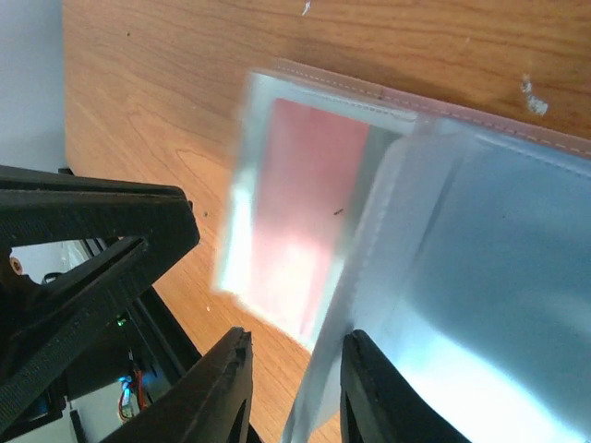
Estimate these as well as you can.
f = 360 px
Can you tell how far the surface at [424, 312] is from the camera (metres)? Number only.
0.108

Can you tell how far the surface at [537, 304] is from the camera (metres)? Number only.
0.091

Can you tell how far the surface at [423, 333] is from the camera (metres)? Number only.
0.110

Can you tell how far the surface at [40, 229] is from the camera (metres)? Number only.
0.085

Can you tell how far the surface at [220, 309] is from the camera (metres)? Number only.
0.218

